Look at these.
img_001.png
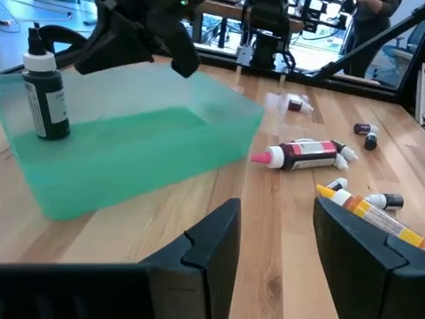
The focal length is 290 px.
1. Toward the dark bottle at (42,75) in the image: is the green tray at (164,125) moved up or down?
up
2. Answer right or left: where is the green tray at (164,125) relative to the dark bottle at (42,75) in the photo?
right
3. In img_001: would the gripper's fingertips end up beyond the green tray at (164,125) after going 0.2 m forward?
no
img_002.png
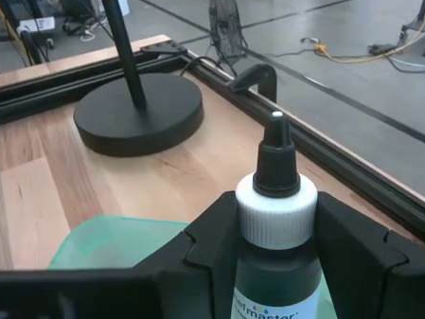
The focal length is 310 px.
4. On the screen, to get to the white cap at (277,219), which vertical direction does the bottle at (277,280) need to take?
up
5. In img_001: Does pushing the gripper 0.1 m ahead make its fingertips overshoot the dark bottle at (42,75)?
no
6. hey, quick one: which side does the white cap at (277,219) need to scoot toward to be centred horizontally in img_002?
left
